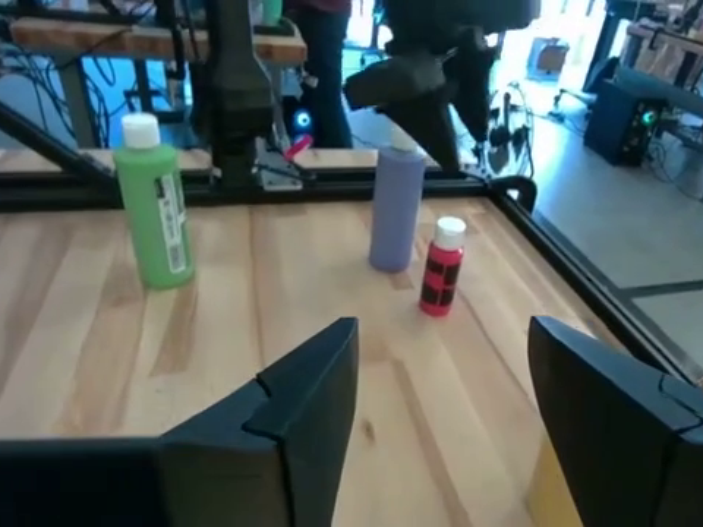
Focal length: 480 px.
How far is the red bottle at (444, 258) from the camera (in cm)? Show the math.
True span ≈ 10.3 cm
Opposite edges: (433, 315), (453, 216)
Apparent span = √((453 − 433)² + (315 − 216)²) = 101 px
Distance from the camera = focal length × true span / apparent span = 480 × 10.3 / 101 = 49.0 cm
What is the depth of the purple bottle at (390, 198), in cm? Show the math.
True span ≈ 4.7 cm
Opposite edges: (374, 196), (419, 202)
Apparent span = √((419 − 374)² + (202 − 196)²) = 45 px
Distance from the camera = focal length × true span / apparent span = 480 × 4.7 / 45 = 50.1 cm
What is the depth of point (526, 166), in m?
2.840
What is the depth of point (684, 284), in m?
2.221
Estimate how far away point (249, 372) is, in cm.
39.5
